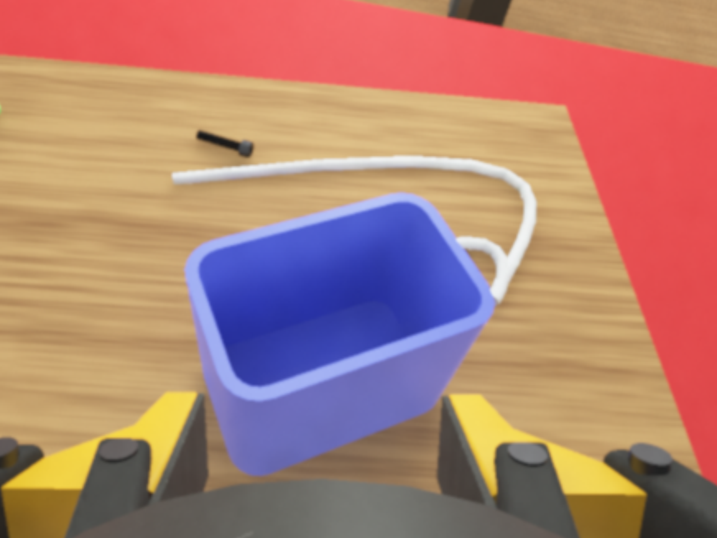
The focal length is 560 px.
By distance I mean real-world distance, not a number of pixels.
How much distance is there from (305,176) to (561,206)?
0.14m

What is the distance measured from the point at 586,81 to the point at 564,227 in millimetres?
145

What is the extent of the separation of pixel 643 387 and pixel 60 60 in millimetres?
368

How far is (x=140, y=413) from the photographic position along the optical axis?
216mm

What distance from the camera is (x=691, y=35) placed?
2099 millimetres

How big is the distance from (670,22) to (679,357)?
2320 millimetres

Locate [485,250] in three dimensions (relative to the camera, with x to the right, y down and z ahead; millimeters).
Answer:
(63, -9, 287)

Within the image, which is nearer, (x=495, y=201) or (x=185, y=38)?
(x=495, y=201)

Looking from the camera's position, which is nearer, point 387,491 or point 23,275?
point 387,491

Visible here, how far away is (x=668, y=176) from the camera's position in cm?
34.6

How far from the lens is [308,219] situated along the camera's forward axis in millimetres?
194

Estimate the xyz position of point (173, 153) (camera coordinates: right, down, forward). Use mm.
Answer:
(-102, -63, 301)

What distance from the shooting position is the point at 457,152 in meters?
0.33

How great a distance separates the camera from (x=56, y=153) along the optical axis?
290 mm

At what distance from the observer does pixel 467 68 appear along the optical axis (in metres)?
0.39

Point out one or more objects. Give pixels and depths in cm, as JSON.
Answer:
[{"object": "bin", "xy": [328, 316], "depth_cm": 25.1}, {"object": "bolt", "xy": [227, 143], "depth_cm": 30.3}]

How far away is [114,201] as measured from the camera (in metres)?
0.28

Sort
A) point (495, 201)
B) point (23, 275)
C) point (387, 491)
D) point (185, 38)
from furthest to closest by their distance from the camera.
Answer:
point (185, 38), point (495, 201), point (23, 275), point (387, 491)
